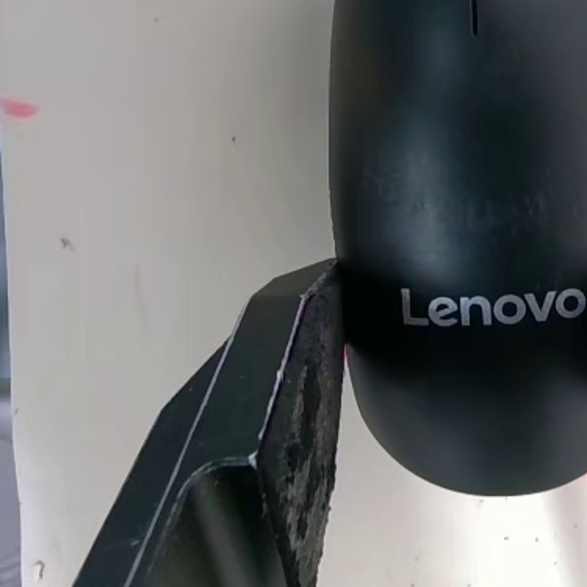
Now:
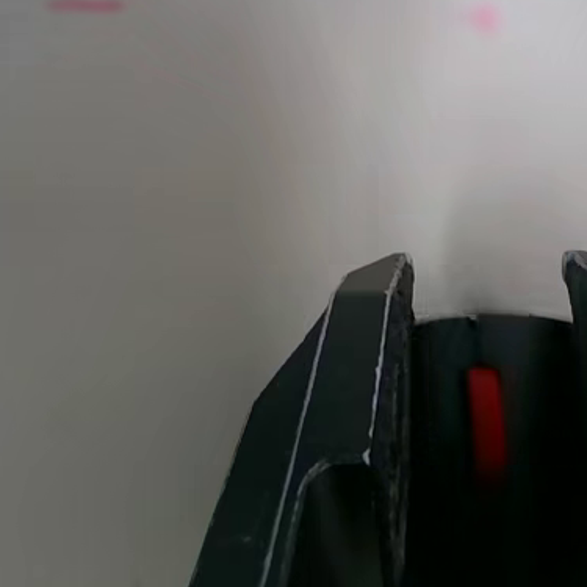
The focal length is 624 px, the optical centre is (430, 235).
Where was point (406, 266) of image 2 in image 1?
on the gripper
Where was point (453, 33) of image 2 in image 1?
out of view
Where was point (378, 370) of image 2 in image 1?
on the gripper
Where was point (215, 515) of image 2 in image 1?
on the gripper
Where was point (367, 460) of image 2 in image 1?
on the gripper
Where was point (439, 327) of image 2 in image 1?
on the gripper
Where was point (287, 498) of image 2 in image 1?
on the gripper
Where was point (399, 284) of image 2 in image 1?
on the gripper
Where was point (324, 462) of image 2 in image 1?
on the gripper
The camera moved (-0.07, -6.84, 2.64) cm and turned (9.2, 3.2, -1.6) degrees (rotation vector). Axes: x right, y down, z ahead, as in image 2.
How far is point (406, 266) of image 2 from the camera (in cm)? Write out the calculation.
Same point in image 1: it moves with the camera, so can't triangulate
Estimated depth ≈ 9.6 cm
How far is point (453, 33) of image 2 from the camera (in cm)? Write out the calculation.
Same point in image 1: out of view, so can't triangulate
Estimated depth ≈ 13.6 cm
